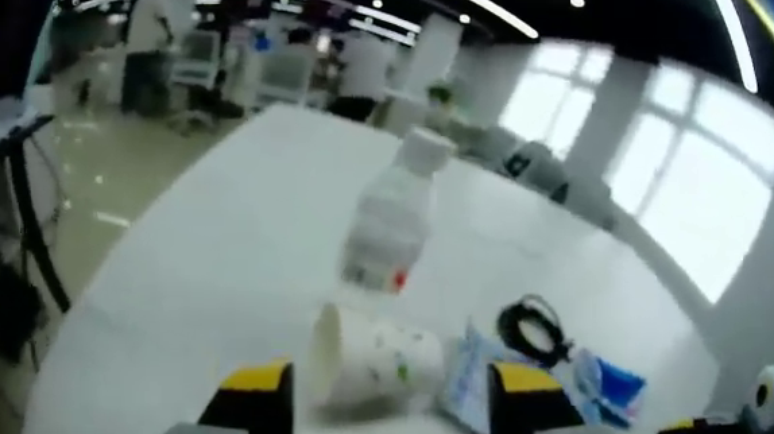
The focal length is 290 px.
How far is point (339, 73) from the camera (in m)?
2.260
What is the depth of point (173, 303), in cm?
18.8
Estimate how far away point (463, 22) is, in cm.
420.8
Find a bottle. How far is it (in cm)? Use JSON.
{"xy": [391, 217], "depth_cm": 18.0}
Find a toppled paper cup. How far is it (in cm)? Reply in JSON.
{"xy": [366, 361], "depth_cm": 16.3}
